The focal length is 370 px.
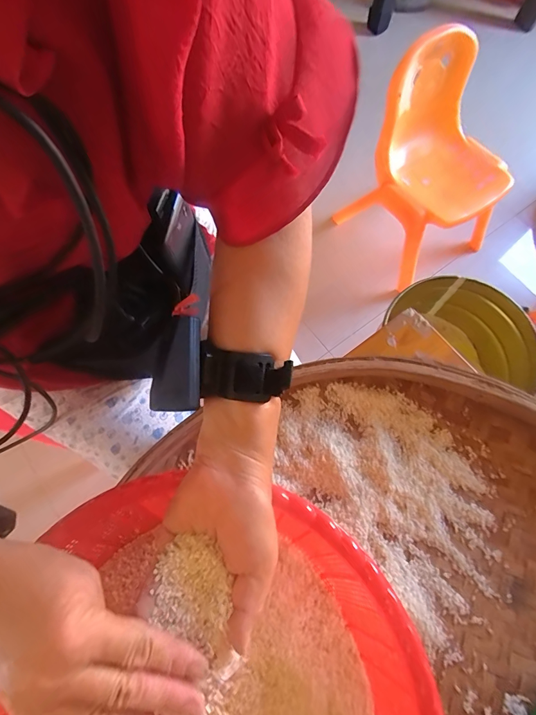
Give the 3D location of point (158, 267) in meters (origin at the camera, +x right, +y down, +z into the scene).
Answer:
(-0.099, -0.082, 0.337)

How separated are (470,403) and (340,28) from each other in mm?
390

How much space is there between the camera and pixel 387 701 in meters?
0.299

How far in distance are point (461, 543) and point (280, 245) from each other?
0.370 metres

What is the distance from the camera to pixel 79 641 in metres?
0.211

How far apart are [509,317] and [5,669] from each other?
873 mm

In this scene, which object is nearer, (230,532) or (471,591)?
(230,532)

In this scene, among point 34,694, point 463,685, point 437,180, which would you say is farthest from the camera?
point 437,180

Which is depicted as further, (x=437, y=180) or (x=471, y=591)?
(x=437, y=180)

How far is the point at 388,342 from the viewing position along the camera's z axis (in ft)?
1.587

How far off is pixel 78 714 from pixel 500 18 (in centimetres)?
255.3

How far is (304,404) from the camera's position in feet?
1.468

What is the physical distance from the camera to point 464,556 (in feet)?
1.304

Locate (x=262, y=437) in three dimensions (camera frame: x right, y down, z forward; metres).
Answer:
(-0.004, 0.059, 0.274)

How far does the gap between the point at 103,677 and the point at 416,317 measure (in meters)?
0.473

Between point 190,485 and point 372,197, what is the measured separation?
1.003 m

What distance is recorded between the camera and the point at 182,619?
255mm

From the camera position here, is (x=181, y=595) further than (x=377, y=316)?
No

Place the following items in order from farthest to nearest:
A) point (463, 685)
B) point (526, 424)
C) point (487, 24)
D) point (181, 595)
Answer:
point (487, 24) → point (526, 424) → point (463, 685) → point (181, 595)

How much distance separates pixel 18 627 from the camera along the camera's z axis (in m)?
0.215

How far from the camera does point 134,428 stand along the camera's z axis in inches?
17.34

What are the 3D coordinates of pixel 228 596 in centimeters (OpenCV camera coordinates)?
(-2.7, 16.5, 25.7)

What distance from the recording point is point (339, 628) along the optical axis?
351mm
